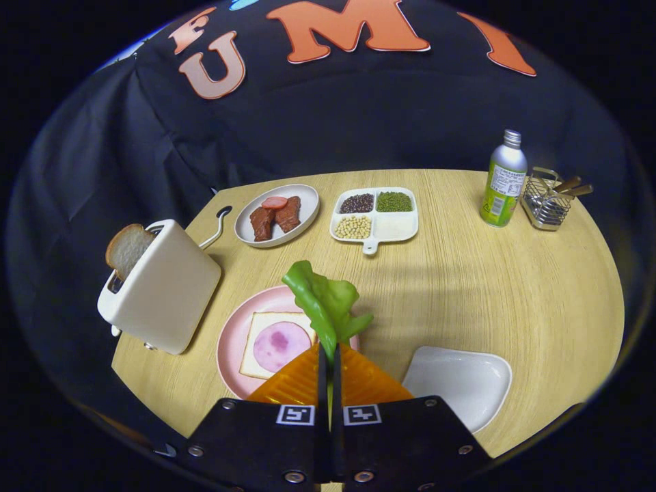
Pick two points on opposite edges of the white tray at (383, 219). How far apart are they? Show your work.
Real span ≈ 16.3 cm
Opposite edges: (331, 221), (417, 221)
Span in the image = 417 - 331 = 86 px
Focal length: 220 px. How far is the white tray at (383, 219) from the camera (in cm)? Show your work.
Distance = focal length × real span / span in the image = 220 × 16.3 / 86 = 41.7 cm
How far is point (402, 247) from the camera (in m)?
0.359
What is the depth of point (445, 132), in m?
0.450
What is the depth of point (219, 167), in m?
0.868
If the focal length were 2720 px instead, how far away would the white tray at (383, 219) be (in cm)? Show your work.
Distance = focal length × real span / span in the image = 2720 × 16.3 / 86 = 515.5 cm
